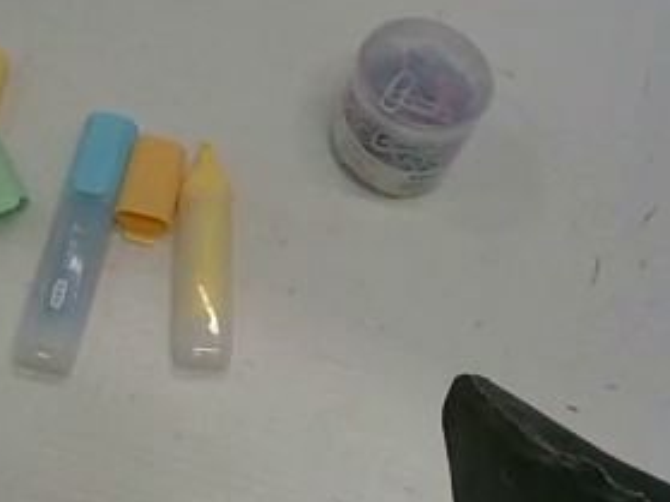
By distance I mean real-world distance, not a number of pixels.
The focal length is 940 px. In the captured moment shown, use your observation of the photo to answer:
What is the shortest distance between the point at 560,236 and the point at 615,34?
0.13 meters

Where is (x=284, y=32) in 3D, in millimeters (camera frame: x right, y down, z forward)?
(-25, -106, 464)

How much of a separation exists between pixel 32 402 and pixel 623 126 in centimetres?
31.2

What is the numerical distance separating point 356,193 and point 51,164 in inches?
5.35

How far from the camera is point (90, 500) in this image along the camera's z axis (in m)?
0.34

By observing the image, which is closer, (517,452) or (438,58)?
(517,452)

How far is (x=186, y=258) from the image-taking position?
0.39 meters

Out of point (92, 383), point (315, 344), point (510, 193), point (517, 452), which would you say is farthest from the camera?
point (510, 193)

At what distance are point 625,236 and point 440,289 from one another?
0.10m

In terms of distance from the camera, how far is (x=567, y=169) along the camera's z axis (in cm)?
46.2

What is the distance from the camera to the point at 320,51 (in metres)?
0.46

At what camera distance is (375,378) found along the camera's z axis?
38.9 centimetres

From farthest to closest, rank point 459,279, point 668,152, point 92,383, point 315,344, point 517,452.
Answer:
1. point 668,152
2. point 459,279
3. point 315,344
4. point 92,383
5. point 517,452

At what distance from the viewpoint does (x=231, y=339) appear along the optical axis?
0.38m

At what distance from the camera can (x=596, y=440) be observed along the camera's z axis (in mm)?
399

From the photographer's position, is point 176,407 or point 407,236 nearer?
point 176,407

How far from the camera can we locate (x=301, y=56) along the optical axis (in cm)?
45.9

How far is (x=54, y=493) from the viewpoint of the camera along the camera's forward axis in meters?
0.34

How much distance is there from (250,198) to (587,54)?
200 millimetres

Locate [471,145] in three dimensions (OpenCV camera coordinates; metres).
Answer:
(0.063, -0.049, 0.456)

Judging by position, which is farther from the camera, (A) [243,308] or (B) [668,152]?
(B) [668,152]

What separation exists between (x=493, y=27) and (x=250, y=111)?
140mm

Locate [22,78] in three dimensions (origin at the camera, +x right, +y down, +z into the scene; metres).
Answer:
(-0.142, -0.079, 0.419)
